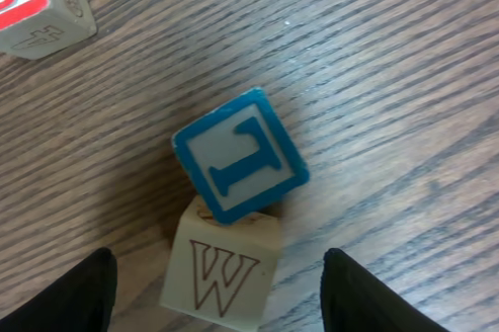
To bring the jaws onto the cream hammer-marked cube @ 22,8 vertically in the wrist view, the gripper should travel 6.8 centimetres up.
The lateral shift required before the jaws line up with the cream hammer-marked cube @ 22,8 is 5.5 centimetres to the left.
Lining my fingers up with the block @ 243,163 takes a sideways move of 0.9 centimetres to the right.
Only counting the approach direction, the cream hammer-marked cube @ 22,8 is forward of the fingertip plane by 3.3 centimetres.
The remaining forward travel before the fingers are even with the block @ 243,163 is 0.8 centimetres.
